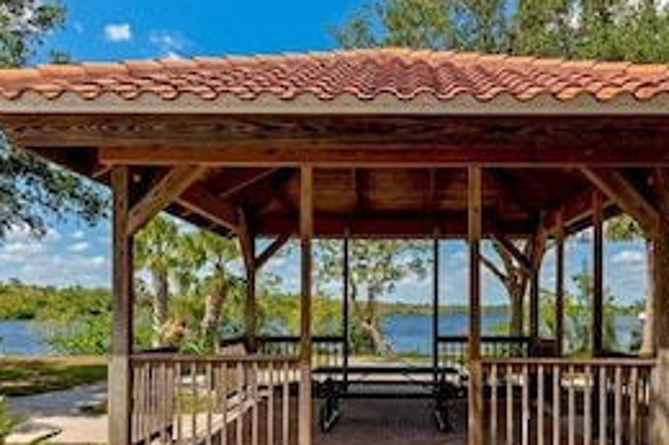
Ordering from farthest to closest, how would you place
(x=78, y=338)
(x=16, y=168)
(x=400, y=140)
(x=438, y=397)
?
1. (x=78, y=338)
2. (x=16, y=168)
3. (x=438, y=397)
4. (x=400, y=140)

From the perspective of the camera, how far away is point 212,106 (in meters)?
5.06

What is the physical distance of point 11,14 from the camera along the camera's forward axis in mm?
13005

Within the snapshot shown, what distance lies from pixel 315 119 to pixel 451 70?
165 centimetres

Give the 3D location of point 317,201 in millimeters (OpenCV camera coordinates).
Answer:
(-194, -280, 10467)

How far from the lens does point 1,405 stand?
566 centimetres

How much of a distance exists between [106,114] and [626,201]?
4204mm

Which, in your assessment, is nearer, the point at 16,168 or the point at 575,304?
the point at 16,168

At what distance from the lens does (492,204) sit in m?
10.3

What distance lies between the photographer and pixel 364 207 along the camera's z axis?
10719 millimetres

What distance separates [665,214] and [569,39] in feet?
37.7

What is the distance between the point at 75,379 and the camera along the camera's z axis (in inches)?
534

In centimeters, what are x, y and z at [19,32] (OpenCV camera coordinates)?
(-550, -333, 1320)

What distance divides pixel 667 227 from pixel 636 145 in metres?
0.81

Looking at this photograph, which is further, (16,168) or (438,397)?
(16,168)

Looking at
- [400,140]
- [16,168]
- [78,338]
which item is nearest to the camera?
[400,140]

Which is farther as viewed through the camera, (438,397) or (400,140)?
(438,397)

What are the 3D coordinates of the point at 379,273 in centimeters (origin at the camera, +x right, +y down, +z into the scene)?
(151, 166, 2175)

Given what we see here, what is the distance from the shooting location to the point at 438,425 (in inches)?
314

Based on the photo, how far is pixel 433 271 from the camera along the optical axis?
1200 cm

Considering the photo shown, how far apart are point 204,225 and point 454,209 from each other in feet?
12.9

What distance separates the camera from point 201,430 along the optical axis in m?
8.14

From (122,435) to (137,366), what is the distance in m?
0.60
